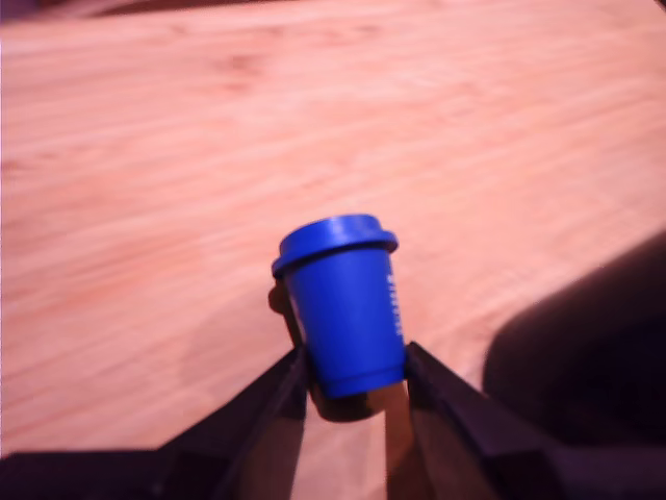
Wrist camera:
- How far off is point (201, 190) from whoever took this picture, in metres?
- roughly 0.154 m
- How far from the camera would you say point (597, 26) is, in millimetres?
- roughly 270 mm
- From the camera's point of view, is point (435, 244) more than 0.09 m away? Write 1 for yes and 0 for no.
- 1
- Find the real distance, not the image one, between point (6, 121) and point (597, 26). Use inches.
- roughly 11.6 in
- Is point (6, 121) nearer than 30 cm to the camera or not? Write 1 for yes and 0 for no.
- 1
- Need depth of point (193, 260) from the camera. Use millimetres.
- roughly 144 mm
